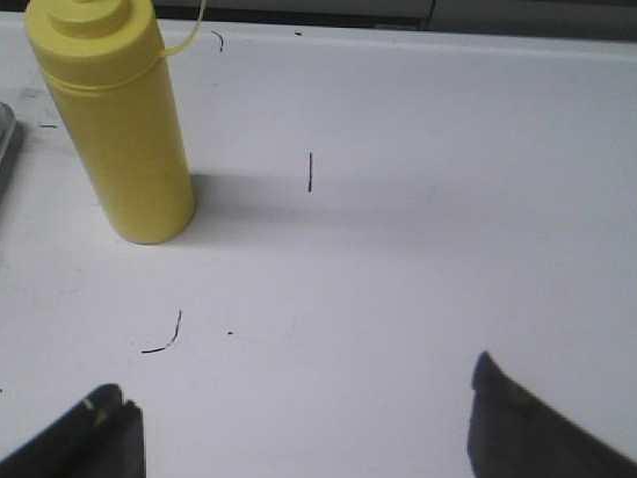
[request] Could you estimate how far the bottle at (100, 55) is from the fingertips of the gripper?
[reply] The bottle is located 8.5 inches from the end effector's fingertips.
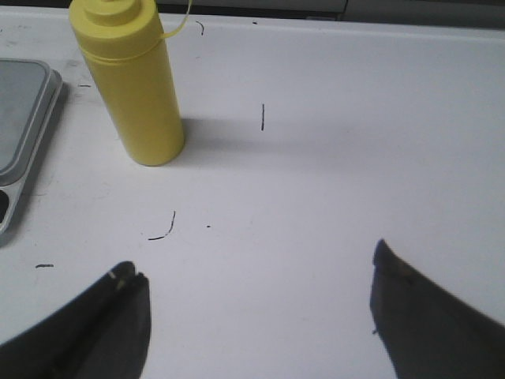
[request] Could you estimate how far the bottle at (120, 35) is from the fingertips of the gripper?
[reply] The bottle is located 8.5 inches from the end effector's fingertips.
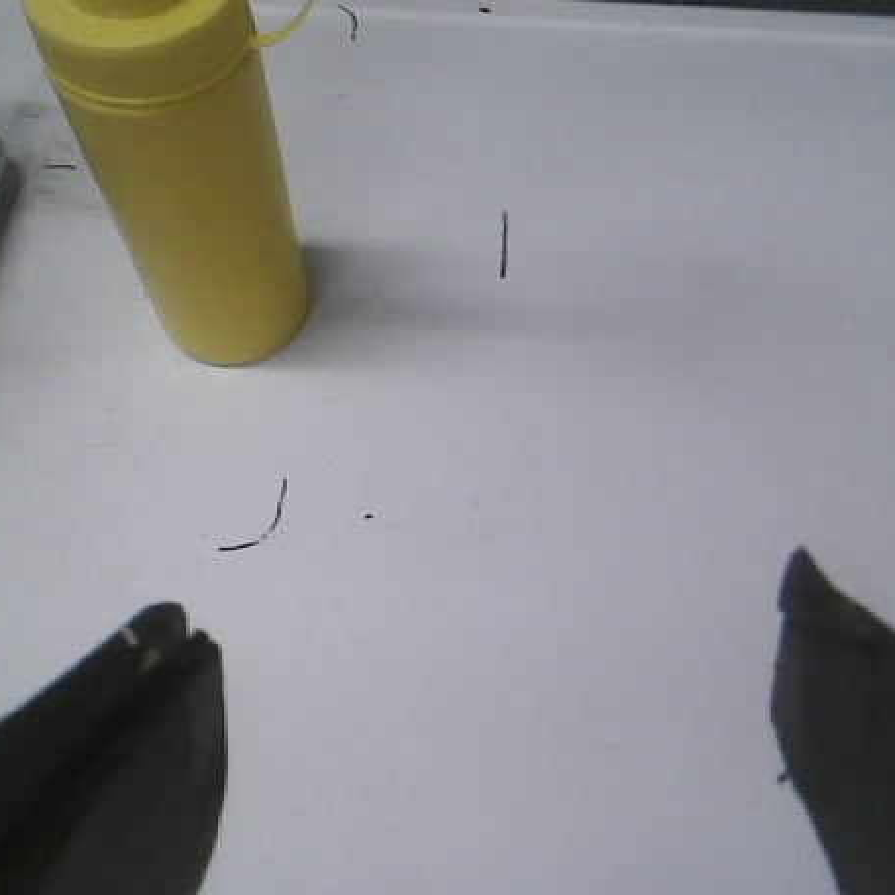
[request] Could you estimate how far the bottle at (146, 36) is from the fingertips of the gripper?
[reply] The bottle is located 8.5 inches from the end effector's fingertips.
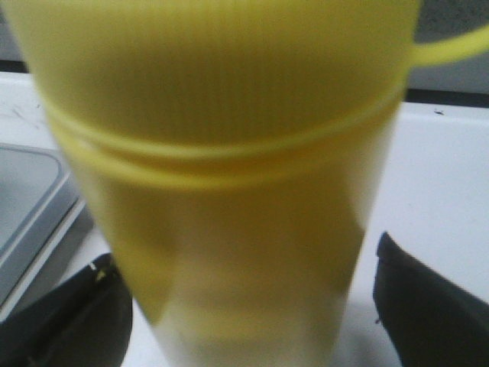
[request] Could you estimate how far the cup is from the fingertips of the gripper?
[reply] The cup is located 1.9 inches from the end effector's fingertips.
